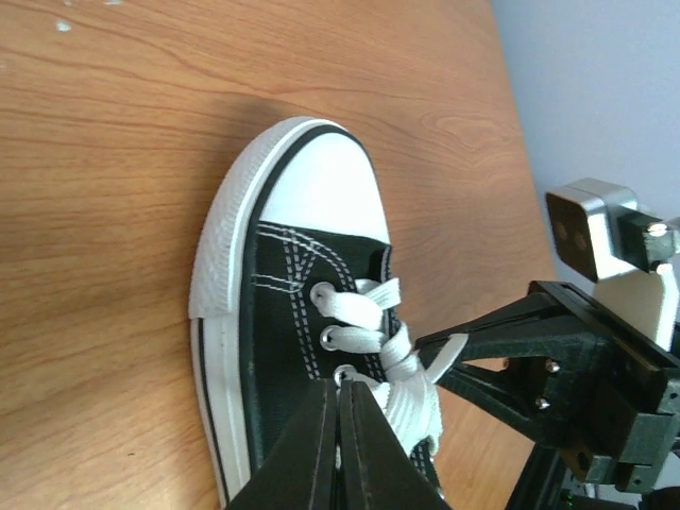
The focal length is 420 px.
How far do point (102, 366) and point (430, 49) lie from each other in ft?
1.237

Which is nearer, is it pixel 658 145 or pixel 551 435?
pixel 551 435

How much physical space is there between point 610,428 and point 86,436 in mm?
205

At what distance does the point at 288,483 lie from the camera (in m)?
0.056

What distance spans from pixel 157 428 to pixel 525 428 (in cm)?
17.0

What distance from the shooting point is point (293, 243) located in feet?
0.484

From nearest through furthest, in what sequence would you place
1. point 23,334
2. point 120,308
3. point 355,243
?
point 23,334 < point 120,308 < point 355,243

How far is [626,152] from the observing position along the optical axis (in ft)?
1.890

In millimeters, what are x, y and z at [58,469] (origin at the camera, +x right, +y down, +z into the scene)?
(-77, 59, 114)

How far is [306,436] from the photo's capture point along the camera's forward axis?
6.8 cm

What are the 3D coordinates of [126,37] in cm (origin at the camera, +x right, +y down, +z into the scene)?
(-7.8, -8.2, 15.3)

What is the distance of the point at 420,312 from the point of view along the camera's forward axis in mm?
280

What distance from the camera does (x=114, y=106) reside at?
0.145 metres

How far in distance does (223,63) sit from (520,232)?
0.411 meters

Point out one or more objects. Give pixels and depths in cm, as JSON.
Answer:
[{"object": "shoe", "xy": [277, 279], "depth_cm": 14.4}]

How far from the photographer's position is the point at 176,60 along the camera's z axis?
0.168 metres

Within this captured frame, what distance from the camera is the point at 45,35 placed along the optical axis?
0.132 meters

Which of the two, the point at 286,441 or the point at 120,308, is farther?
the point at 120,308
